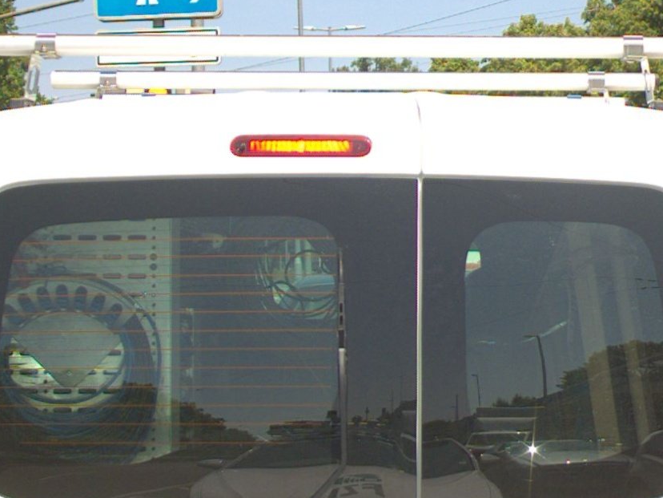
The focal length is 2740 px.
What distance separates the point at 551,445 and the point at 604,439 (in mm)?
447

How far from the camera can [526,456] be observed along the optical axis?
4555 millimetres

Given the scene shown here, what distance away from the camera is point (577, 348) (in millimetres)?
5156

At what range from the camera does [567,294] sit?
496 cm

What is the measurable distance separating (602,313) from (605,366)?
12cm

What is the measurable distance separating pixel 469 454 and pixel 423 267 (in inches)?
12.3

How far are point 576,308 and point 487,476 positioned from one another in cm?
66

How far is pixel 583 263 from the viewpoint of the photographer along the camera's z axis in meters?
4.73

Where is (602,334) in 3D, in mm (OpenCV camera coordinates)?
(476, 150, 4814)

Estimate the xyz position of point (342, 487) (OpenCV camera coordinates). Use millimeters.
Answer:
(17, 380, 4406)

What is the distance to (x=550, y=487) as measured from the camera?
4.44m

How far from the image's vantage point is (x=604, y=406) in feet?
15.6

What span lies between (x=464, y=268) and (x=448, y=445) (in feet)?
1.01

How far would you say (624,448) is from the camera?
4.77m

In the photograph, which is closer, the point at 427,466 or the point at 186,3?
the point at 427,466

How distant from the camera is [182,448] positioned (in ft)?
14.6

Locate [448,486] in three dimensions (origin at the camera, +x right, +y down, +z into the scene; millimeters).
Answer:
(186, 376, 4369)

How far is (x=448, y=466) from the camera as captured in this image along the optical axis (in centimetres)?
440

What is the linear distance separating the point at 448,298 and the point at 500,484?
31 cm
